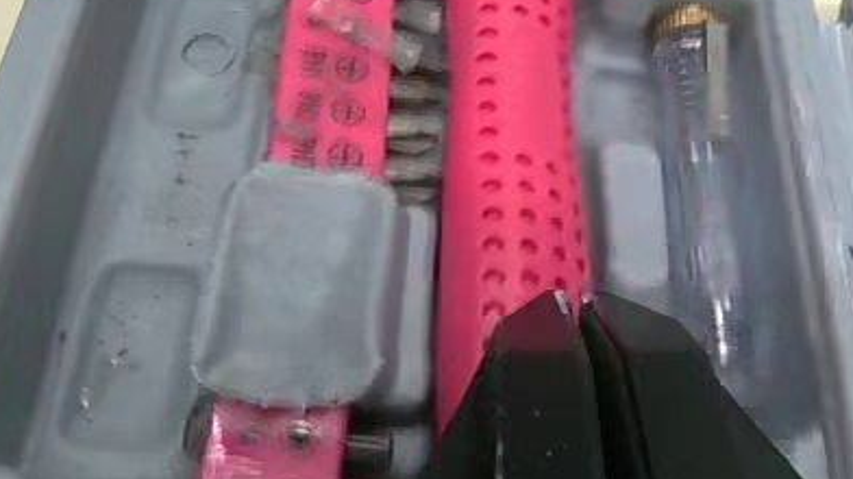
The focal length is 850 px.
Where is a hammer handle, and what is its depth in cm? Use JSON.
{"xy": [505, 138], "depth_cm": 12.1}
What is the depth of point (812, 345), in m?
0.115
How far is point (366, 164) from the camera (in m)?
0.115
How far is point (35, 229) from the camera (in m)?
0.105
